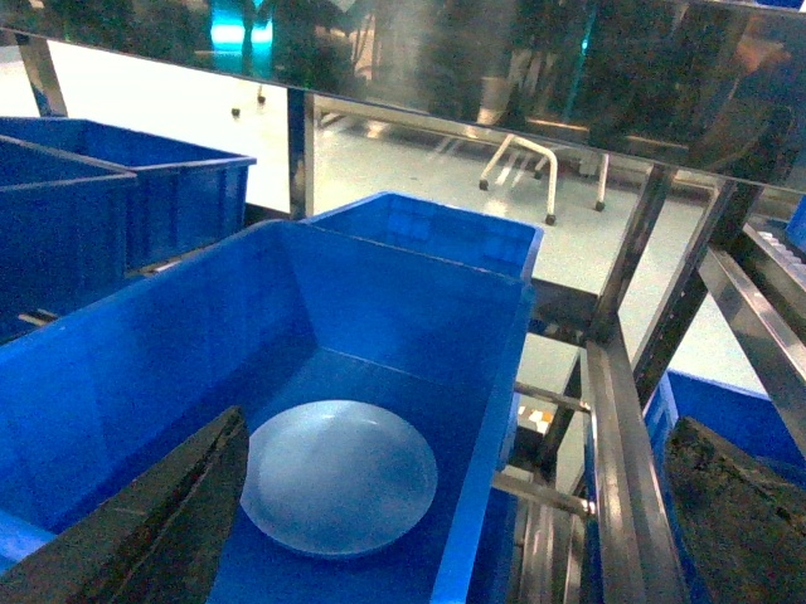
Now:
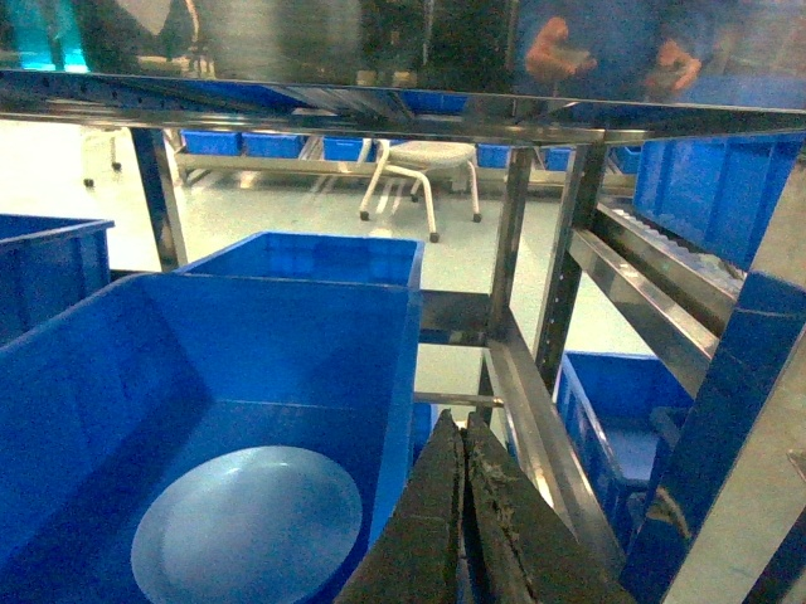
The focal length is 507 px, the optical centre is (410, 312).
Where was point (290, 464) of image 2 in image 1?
[377, 424]
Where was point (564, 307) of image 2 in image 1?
[678, 325]
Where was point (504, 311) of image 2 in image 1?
[611, 315]
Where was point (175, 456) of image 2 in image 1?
[280, 390]
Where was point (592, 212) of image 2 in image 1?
[735, 232]
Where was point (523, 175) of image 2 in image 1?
[667, 173]
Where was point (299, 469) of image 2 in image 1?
[384, 430]
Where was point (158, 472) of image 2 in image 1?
[263, 401]
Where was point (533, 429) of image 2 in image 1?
[617, 445]
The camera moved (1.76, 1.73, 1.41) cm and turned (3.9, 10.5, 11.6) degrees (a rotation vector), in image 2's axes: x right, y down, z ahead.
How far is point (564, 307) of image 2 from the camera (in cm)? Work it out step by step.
In image 1: (678, 325)
Lens distortion: small
With the camera's turn undone = (678, 325) rotated by (-3.9, -10.5, -11.6) degrees = (570, 316)
Disparity in y = 316 - 307 = 9 px, too small to triangulate
Estimated depth: about 96.6 cm
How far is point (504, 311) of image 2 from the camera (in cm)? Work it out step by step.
In image 1: (611, 315)
Lens distortion: small
With the camera's turn undone = (611, 315) rotated by (-3.9, -10.5, -11.6) degrees = (510, 319)
Disparity in y = 319 - 311 = 8 px, too small to triangulate
Estimated depth: about 98.2 cm
